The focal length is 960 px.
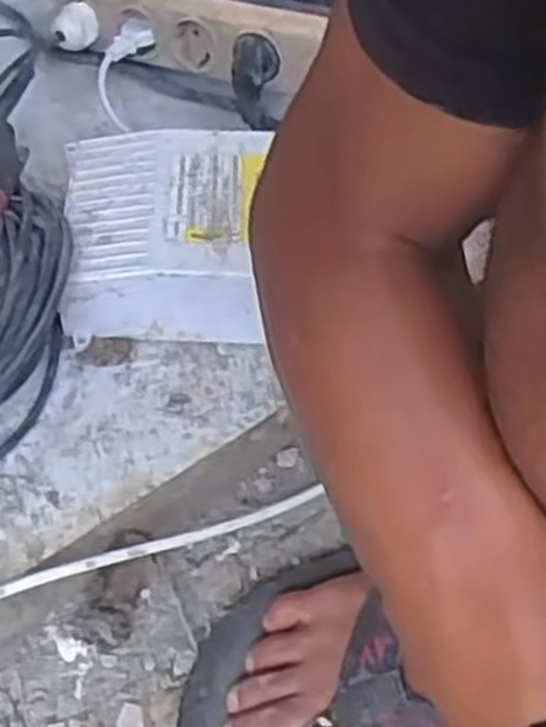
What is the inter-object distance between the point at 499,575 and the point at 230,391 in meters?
0.323

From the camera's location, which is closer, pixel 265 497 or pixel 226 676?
pixel 226 676

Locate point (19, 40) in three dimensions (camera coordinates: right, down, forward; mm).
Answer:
(-200, -255, 726)

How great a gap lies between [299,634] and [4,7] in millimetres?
565

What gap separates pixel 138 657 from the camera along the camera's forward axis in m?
0.548

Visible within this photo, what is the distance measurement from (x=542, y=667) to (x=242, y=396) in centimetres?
33.2

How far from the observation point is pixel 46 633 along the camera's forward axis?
0.550 m

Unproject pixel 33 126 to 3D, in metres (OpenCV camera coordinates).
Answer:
(-0.181, -0.179, 0.701)

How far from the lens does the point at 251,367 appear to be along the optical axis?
1.983 ft

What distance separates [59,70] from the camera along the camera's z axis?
75.1 centimetres

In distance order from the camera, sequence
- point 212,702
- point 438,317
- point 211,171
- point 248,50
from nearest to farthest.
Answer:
point 438,317
point 212,702
point 211,171
point 248,50

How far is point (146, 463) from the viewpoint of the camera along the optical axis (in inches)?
22.11

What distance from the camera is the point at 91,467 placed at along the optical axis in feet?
1.822

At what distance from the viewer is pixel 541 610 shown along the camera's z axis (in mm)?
284

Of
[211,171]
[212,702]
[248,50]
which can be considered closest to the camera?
[212,702]

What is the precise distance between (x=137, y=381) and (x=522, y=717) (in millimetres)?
359

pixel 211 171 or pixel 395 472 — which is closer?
pixel 395 472

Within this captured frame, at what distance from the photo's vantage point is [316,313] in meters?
0.303

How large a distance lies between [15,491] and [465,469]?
0.324m

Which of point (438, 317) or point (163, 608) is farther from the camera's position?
point (163, 608)

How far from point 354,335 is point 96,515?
0.289 meters

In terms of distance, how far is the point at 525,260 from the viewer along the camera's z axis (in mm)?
207

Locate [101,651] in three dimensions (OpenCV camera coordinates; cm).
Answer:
(-9.6, 15.8, 54.4)
